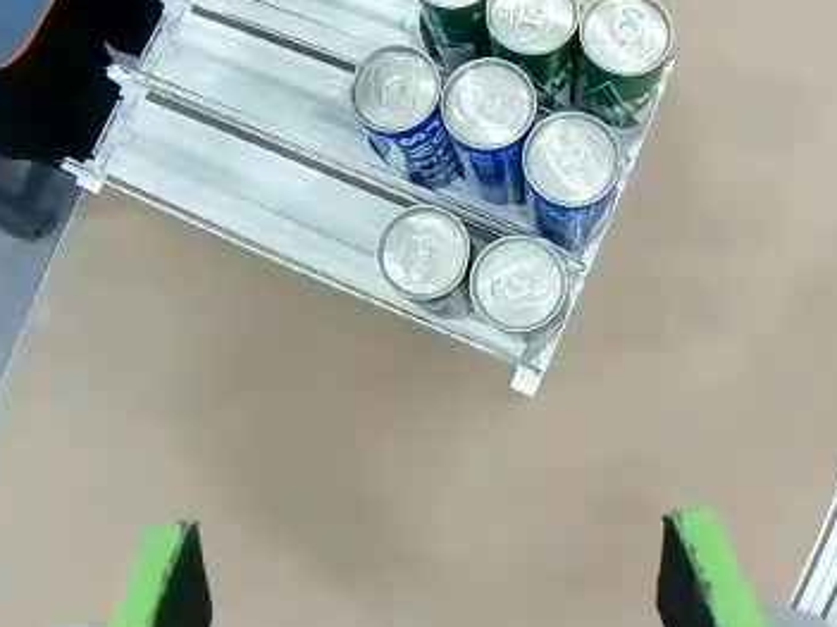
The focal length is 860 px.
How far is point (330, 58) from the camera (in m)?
0.62
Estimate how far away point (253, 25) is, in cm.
62.8
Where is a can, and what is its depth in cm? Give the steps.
Pixel: (571, 160)
Edge pixels: (525, 168), (613, 190)
Apparent size = sqrt((613 - 525)**2 + (190 - 168)**2) = 91 px
Physical size ~ 4.7 cm
Distance from the camera = focal length * physical size / apparent size = 860 * 4.7 / 91 = 44.4 cm
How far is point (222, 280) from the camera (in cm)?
60.5
